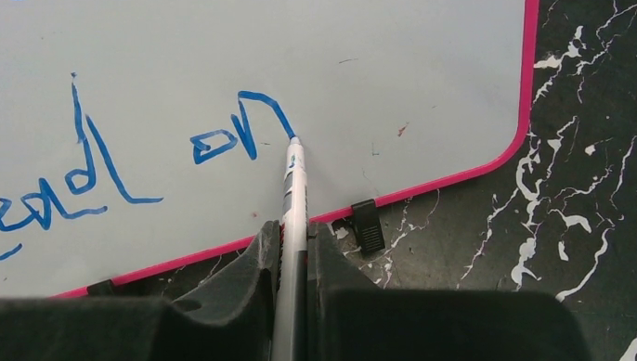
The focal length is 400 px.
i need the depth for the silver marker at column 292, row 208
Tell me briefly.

Around 14.8 cm.

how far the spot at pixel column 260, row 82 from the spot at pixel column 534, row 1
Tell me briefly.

It comes to 12.2 cm.

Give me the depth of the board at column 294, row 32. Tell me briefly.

That's 16.4 cm.

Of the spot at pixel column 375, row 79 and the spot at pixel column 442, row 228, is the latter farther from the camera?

Yes.

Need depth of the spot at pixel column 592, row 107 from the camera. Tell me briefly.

Depth: 25.7 cm.

